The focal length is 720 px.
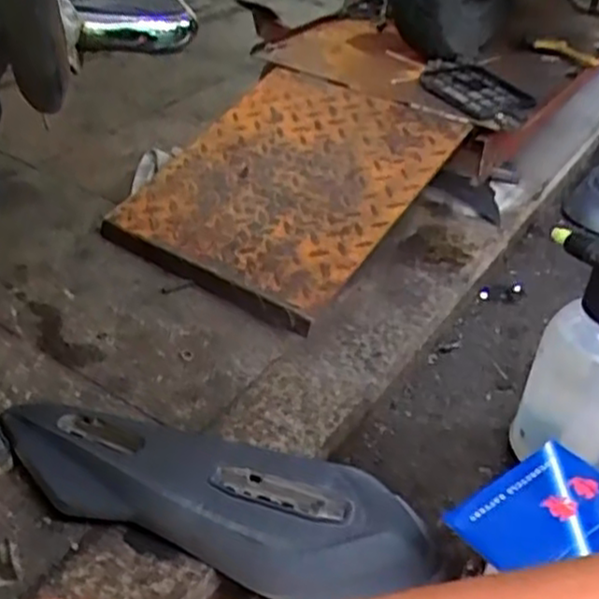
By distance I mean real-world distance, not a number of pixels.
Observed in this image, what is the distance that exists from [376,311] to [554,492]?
0.341 metres

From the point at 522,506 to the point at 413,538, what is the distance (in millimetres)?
102

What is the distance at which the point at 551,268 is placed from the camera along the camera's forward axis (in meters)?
1.116

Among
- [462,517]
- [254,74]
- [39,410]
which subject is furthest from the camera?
[254,74]

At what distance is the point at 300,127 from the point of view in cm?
108.3

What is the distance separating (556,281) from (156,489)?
70.8 cm

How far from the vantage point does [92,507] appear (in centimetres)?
65.5

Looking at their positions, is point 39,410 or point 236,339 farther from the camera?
point 236,339

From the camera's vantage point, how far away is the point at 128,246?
3.216 feet

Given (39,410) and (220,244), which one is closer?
(39,410)

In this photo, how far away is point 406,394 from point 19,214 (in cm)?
61.4

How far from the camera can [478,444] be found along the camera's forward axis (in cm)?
81.7

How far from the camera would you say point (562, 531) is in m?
0.621

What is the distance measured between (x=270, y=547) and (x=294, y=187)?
0.538 metres

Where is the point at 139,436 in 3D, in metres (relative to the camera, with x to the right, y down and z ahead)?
(-0.159, 0.137, 0.714)

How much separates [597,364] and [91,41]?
51.5 centimetres

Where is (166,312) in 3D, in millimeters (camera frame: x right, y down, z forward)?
(-165, 16, 890)

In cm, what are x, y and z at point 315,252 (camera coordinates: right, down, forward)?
(2.0, -6.0, 92.7)

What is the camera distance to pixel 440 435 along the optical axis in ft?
2.713

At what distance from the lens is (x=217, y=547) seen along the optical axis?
24.56 inches

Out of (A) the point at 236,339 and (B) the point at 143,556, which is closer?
(B) the point at 143,556

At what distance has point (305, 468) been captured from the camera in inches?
27.64

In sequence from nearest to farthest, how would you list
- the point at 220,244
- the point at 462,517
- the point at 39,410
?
the point at 462,517 → the point at 39,410 → the point at 220,244
